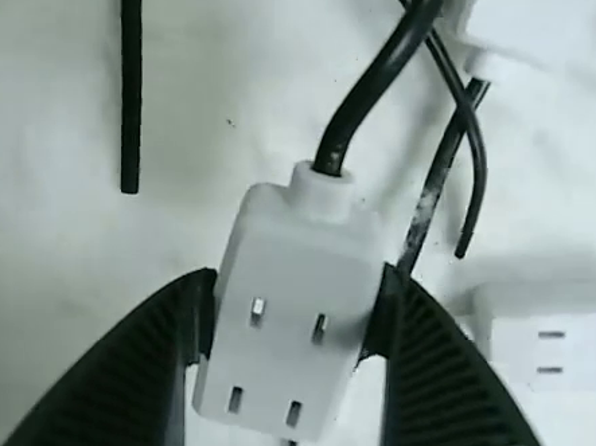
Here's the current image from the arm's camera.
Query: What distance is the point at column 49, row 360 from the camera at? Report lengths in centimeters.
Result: It's about 21.0cm away.
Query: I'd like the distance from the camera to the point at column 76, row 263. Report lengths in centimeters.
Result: 19.4cm, roughly.
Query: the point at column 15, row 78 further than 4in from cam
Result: Yes
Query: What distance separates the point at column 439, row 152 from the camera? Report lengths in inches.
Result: Maybe 6.5in.
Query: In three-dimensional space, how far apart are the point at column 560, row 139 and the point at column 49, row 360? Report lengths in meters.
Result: It's about 0.177m.
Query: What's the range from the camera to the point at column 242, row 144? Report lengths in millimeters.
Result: Looks like 176mm.
